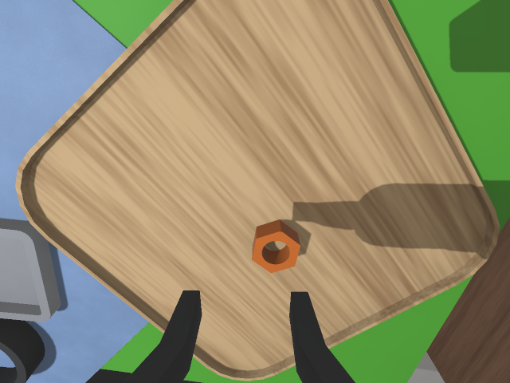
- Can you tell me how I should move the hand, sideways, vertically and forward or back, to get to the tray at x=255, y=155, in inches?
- 0.1 inches right / 1.6 inches up / 3.7 inches forward
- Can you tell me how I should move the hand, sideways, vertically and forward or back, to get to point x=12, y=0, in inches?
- 5.4 inches left / 5.1 inches up / 3.8 inches forward
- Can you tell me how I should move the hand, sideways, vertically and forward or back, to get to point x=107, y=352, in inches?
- 5.6 inches left / 6.3 inches down / 3.8 inches forward
